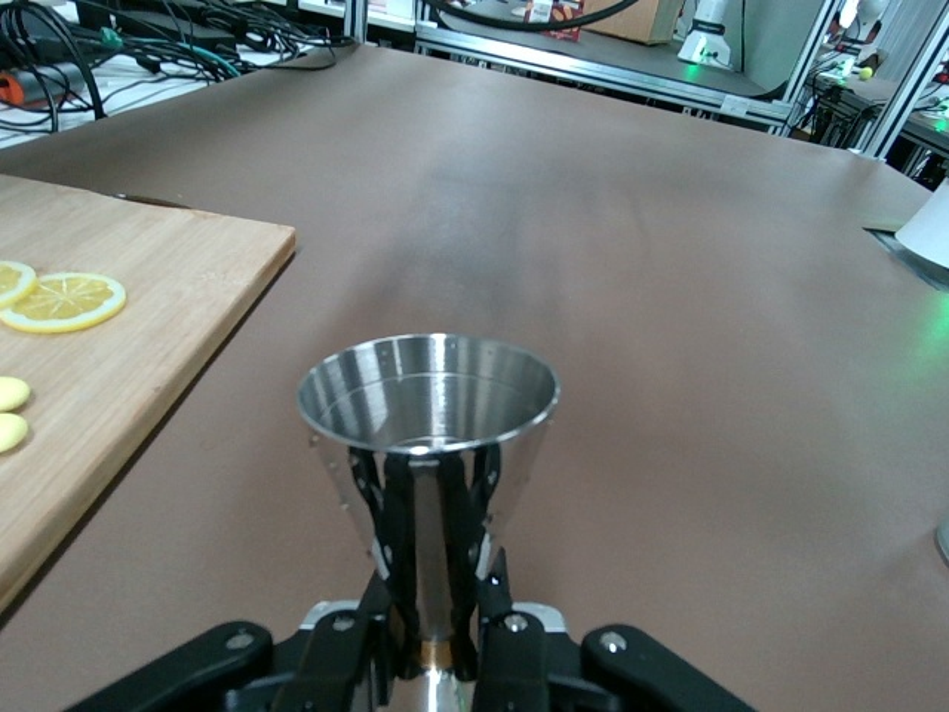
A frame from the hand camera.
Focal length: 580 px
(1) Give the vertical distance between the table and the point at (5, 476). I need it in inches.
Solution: 0.7 in.
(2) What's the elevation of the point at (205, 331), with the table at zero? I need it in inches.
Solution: 0.7 in.
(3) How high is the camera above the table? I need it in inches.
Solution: 8.4 in.
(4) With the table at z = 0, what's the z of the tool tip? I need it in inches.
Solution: 2.7 in.
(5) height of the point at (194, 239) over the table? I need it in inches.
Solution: 0.8 in.
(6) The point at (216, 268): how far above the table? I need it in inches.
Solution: 0.7 in.
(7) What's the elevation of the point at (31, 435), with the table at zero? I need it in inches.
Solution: 0.7 in.
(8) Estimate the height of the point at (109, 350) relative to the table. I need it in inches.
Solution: 0.7 in.
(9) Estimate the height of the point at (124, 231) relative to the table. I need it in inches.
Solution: 0.8 in.
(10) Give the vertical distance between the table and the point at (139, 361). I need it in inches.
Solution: 0.8 in.
